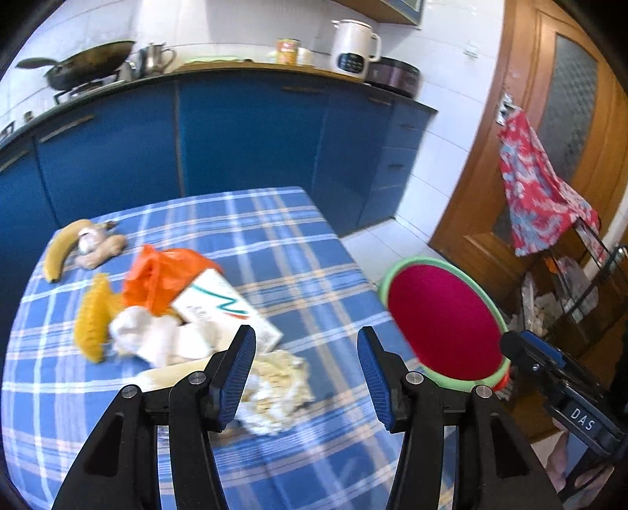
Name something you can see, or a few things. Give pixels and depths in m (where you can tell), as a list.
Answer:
- yellow mesh scrap (92, 321)
- crumpled pale wad (274, 388): 0.154 m

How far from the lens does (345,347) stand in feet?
0.78

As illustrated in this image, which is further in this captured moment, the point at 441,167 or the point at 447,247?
the point at 447,247

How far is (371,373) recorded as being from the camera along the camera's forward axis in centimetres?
9.2

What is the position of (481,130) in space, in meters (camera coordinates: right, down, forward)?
(0.855, -0.681, 0.824)

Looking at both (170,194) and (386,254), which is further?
(386,254)

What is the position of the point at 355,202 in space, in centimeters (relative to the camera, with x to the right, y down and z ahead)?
(22.5, -31.8, 113.1)

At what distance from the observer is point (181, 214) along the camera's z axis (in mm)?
354

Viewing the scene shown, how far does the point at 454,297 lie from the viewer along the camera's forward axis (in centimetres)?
39.9

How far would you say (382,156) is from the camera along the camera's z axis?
1018 millimetres

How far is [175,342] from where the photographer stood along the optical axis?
0.15 meters

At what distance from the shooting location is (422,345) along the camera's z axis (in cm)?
47.8

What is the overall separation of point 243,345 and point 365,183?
1115 millimetres

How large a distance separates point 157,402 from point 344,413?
0.561 feet

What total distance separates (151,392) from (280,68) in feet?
2.33

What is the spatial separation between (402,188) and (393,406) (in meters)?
1.48

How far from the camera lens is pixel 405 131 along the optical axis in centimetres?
99.4

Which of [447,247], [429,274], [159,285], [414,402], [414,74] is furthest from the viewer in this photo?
[447,247]
